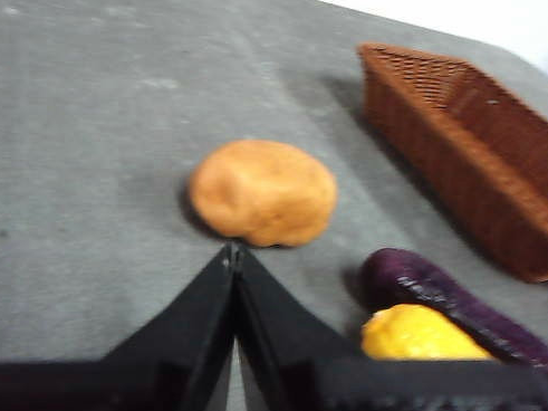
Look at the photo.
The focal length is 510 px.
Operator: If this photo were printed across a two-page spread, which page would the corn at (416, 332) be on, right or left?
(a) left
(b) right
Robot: (b)
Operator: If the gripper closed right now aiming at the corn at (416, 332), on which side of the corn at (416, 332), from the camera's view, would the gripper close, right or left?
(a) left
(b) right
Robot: (a)
